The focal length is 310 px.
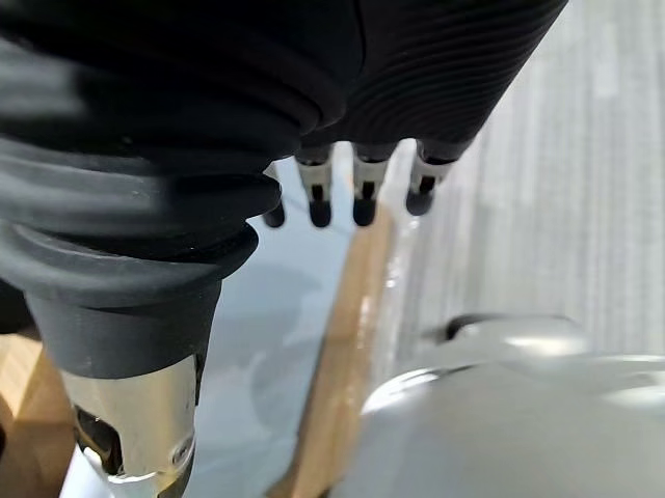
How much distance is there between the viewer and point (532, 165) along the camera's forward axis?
0.597 meters

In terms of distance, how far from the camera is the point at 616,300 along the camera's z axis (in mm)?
493

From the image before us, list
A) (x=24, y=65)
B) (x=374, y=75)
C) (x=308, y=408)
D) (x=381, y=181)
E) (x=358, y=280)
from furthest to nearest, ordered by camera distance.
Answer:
(x=358, y=280) → (x=308, y=408) → (x=381, y=181) → (x=374, y=75) → (x=24, y=65)

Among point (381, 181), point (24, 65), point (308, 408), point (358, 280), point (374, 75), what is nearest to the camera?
point (24, 65)

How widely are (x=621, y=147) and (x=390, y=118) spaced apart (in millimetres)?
701

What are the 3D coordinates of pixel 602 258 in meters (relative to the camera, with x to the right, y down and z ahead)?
(0.447, -0.008, 0.514)

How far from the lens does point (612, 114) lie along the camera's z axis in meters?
0.561

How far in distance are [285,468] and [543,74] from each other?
33.65 inches

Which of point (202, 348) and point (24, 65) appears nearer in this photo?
point (24, 65)

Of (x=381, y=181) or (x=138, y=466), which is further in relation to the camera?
(x=381, y=181)

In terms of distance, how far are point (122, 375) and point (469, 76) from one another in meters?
0.089

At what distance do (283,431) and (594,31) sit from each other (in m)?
0.925

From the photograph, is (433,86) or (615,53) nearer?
(433,86)

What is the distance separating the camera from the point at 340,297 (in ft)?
1.779

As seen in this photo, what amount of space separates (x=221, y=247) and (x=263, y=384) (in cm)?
34.8

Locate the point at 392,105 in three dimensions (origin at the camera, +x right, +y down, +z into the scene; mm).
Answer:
(14, -35, 69)

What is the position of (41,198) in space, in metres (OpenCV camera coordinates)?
(-0.040, -0.009, 0.043)

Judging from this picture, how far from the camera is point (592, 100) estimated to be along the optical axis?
0.581 meters

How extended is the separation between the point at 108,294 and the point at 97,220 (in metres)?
0.013

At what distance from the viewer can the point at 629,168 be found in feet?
1.736

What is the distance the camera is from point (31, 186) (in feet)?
0.139

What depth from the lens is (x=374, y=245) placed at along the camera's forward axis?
66.6 cm

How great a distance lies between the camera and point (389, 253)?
0.676 m
